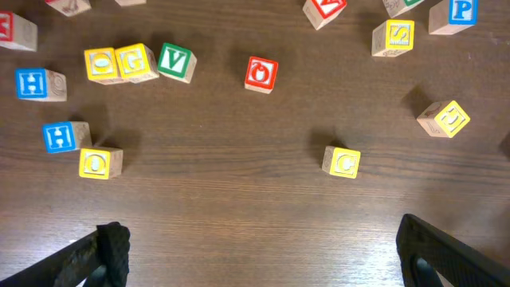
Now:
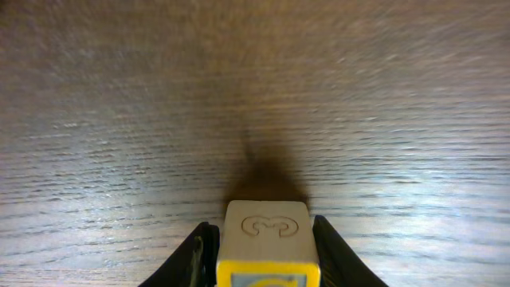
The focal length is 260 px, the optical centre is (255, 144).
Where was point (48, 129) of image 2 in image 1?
[274, 124]
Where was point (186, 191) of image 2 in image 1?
[315, 149]
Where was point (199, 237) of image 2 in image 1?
on the gripper
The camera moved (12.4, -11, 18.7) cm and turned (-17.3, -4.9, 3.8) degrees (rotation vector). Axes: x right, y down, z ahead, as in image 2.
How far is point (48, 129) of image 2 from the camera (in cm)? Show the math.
Match in image 1: (274, 124)
Lens distortion: small
Without the rotation = (274, 124) rotated by (17.3, 4.9, -3.8) degrees = (295, 38)
Disparity in x = 295 − 48 = 247 px
Pixels from centre = 295 − 255 = 40 px
Depth = (focal length × move right − pixels from centre × move ahead) / disparity = (260 × 12.4 − 40 × 18.7) / 247 = (3224 − 748) / 247 = 2476 / 247 = 10.0 cm
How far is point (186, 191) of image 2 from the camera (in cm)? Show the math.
Match in image 1: (315, 149)
Lens distortion: small
Without the rotation = (315, 149) rotated by (17.3, 4.9, -3.8) degrees = (340, 62)
Disparity in x = 340 − 186 = 154 px
Pixels from centre = 340 − 255 = 85 px
Depth = (focal length × move right − pixels from centre × move ahead) / disparity = (260 × 12.4 − 85 × 18.7) / 154 = (3224 − 1589.5) / 154 = 1634.5 / 154 = 10.6 cm
